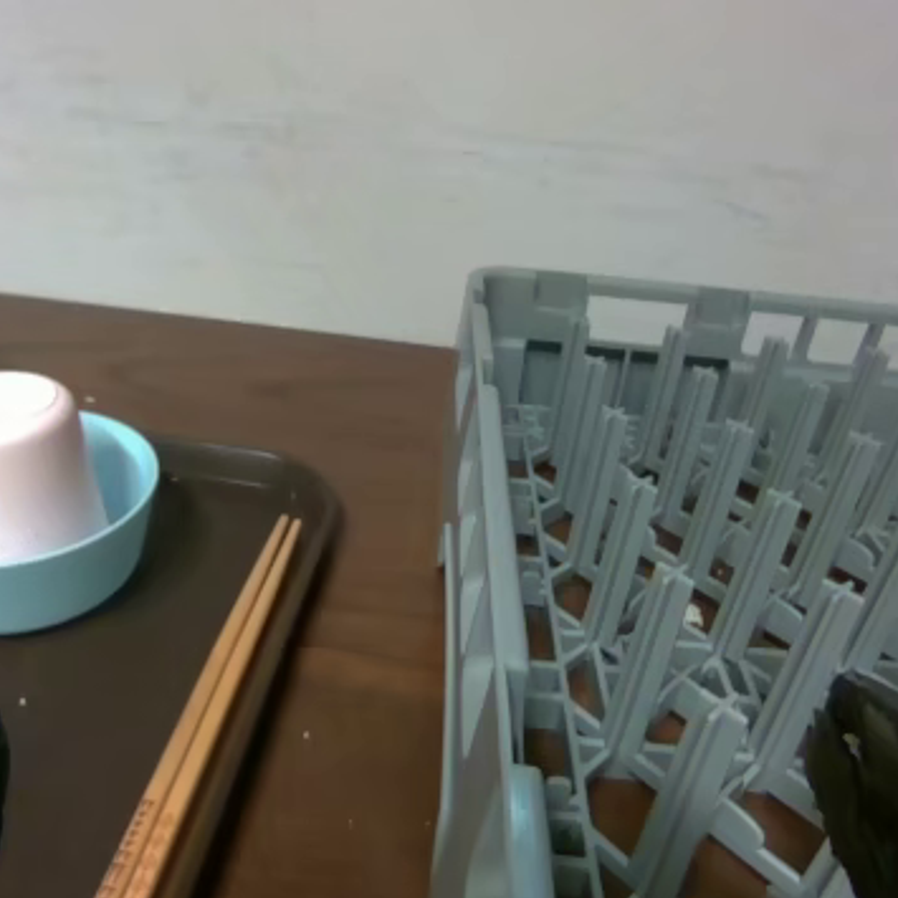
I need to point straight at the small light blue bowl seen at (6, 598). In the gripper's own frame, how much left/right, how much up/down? left 148 millimetres, down 108 millimetres
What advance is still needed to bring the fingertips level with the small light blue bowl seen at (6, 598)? 186 millimetres
